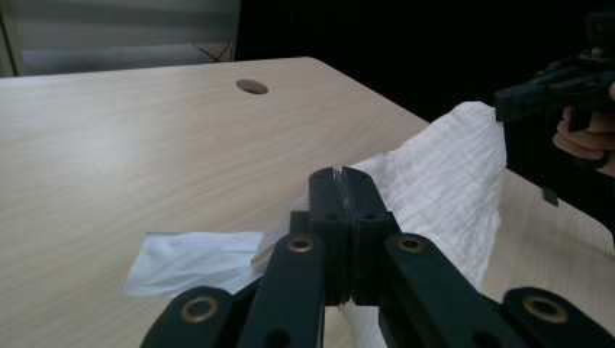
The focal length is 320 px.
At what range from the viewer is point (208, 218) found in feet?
0.84

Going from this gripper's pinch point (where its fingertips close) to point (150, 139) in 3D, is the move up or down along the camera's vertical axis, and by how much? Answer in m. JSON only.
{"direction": "up", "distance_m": 0.040}

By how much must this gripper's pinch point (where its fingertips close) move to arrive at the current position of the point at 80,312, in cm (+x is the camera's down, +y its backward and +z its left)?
(7.3, -6.5, 13.9)

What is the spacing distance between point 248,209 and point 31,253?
148 millimetres

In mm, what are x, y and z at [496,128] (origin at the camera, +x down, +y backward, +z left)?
(-39, -270, -165)

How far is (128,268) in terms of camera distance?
0.673 feet

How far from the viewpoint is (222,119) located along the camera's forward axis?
14.95 inches

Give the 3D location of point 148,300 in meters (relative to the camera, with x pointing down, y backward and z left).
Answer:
(0.079, -0.193, 0.098)

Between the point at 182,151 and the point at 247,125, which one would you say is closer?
the point at 182,151

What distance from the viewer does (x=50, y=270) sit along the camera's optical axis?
7.48 inches

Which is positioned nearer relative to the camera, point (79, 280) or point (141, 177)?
point (79, 280)

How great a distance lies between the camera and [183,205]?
0.26 meters

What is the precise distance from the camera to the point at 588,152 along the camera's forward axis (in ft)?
1.02

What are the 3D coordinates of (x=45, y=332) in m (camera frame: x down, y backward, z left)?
(0.085, -0.166, 0.138)

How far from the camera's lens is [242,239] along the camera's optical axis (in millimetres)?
249

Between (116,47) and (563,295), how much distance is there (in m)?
1.63

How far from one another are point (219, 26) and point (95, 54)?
0.69 metres

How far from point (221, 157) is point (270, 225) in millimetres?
99

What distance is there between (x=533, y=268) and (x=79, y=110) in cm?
49.8

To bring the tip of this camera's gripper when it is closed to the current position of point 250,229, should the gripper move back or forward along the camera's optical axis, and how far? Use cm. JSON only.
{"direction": "forward", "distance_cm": 14.8}

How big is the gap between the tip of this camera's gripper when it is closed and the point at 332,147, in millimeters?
296

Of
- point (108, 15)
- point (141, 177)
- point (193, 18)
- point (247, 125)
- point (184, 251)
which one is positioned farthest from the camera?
point (193, 18)

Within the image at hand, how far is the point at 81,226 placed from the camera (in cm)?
21.8

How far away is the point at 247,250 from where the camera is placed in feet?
0.80

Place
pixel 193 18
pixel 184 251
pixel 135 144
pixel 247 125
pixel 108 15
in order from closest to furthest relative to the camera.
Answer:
pixel 184 251
pixel 135 144
pixel 247 125
pixel 108 15
pixel 193 18

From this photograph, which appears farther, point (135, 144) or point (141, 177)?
point (135, 144)

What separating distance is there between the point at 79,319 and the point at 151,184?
0.12 metres
